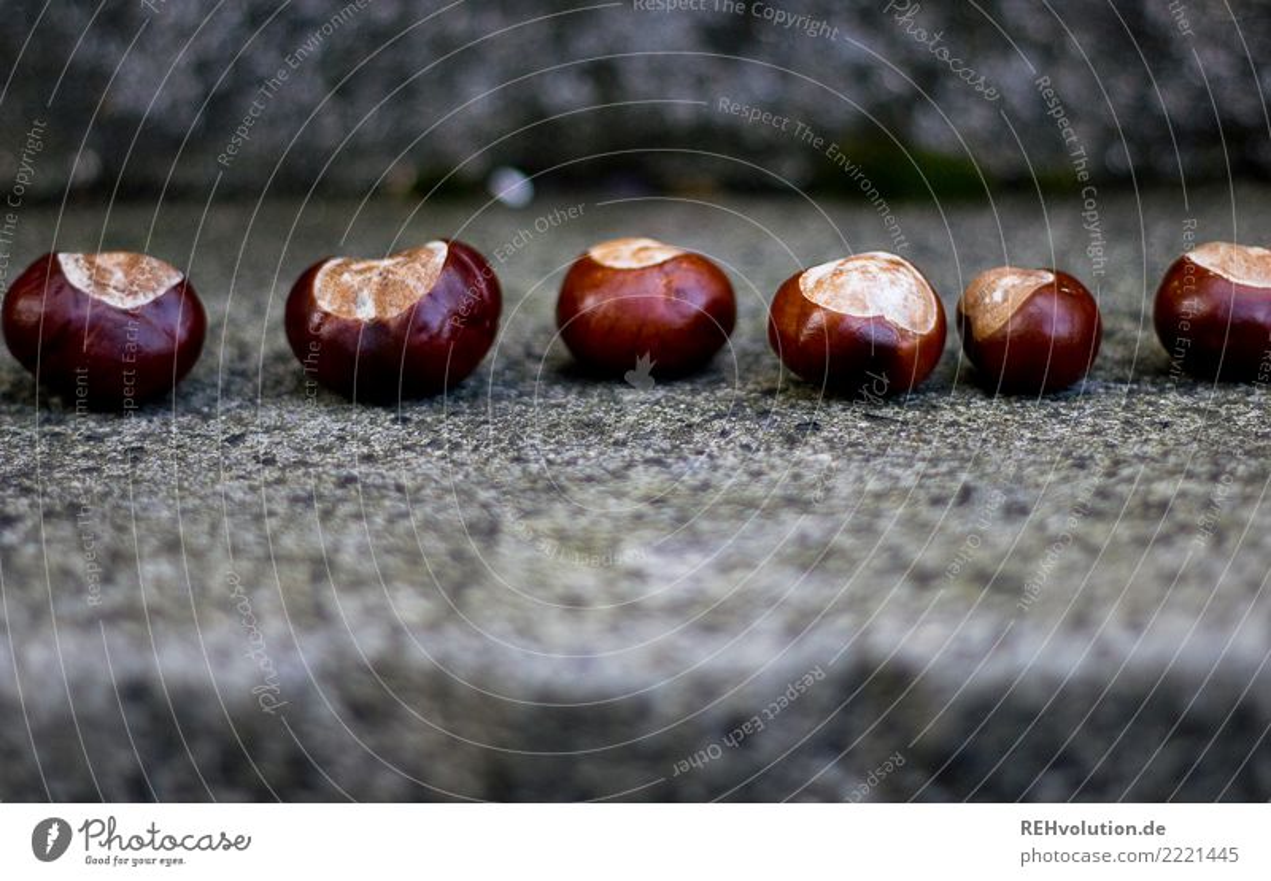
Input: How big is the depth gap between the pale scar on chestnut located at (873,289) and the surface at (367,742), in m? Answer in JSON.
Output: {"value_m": 0.067}
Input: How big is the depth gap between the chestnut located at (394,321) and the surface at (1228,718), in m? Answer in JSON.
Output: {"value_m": 0.072}
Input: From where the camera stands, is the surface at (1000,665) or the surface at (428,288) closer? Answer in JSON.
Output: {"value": "surface at (1000,665)"}
